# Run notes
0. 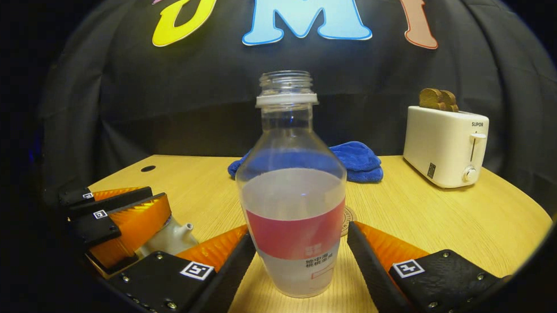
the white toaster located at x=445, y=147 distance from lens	8.0 inches
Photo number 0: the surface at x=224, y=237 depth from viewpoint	4.7 inches
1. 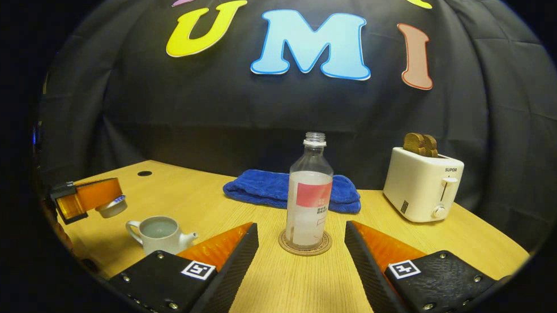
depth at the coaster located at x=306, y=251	9.1 inches
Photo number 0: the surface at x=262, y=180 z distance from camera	3.0 inches
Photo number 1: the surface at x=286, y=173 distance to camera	20.8 inches
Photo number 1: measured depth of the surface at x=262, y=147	20.3 inches
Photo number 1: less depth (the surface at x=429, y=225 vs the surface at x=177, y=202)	the surface at x=429, y=225
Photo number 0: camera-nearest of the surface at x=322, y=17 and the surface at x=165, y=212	the surface at x=165, y=212
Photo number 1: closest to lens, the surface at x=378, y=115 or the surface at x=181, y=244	the surface at x=181, y=244
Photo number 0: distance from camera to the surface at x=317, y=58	14.7 inches
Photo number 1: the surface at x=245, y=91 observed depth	18.8 inches
